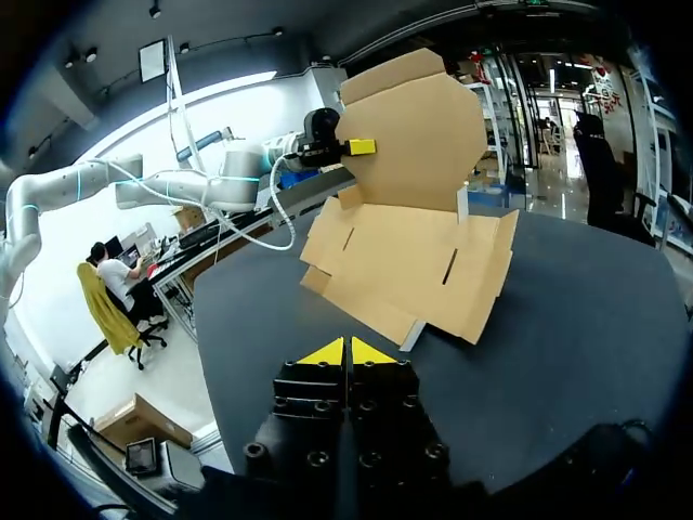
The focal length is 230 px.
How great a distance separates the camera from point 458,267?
233 millimetres

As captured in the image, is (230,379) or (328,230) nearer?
(230,379)

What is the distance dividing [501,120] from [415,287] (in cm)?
262.9

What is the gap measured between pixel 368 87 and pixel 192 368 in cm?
192.2

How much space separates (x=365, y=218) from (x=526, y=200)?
8.935ft

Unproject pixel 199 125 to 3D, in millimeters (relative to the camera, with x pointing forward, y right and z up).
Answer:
(2298, -2120, 1919)

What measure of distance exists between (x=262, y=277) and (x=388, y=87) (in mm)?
455

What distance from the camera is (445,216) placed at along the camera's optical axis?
267mm

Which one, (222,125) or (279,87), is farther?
(279,87)

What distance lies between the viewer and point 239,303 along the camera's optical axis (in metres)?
0.423

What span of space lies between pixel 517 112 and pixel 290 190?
238.1 centimetres

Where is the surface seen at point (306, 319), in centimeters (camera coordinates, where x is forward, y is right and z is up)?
(33.2, -6.3, -8.8)

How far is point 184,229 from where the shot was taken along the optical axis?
1875 millimetres

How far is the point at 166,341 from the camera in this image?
5.464ft

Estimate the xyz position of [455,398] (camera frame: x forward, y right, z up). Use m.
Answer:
(0.166, 0.098, -0.127)

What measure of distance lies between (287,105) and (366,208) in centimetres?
375.5

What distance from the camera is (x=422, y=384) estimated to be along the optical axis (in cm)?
19.2

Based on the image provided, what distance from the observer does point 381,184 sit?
344mm

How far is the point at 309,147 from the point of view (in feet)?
1.178

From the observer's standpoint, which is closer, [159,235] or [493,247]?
[493,247]

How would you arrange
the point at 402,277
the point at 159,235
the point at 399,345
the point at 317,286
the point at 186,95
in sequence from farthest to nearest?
the point at 159,235 > the point at 186,95 > the point at 317,286 > the point at 402,277 > the point at 399,345

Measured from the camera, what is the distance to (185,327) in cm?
116.7

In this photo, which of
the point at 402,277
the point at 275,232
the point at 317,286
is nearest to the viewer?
the point at 402,277
